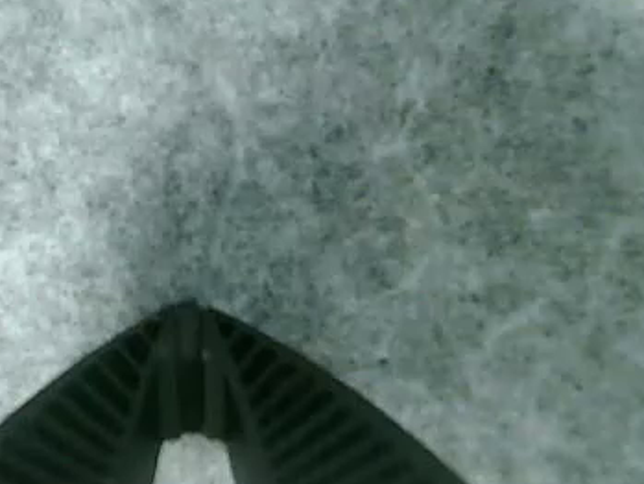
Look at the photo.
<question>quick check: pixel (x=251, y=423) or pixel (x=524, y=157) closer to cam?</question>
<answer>Pixel (x=251, y=423)</answer>
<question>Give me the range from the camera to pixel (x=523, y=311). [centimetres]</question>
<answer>Around 12.3 centimetres</answer>
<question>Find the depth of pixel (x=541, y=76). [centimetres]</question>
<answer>Around 11.4 centimetres</answer>
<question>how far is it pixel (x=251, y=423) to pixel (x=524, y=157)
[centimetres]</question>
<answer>Around 5.2 centimetres</answer>
